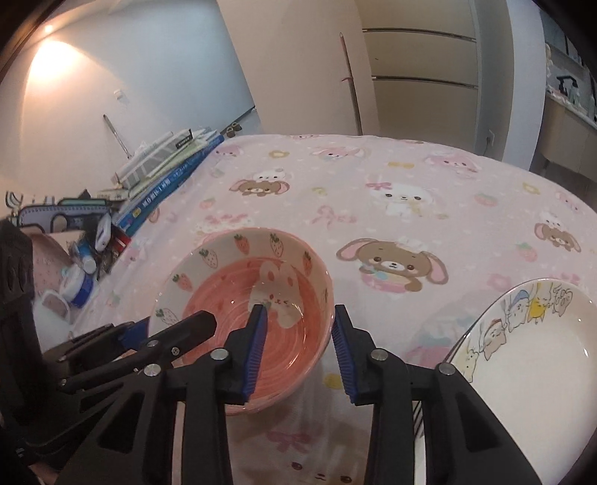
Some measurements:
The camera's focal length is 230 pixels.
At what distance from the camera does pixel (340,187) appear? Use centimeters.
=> Somewhere near 26.0 centimeters.
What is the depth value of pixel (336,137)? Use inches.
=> Estimated at 13.8 inches.
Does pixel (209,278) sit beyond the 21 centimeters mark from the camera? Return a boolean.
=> False
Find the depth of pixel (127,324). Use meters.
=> Estimated at 0.126 meters.
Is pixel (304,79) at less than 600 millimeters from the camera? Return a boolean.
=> False
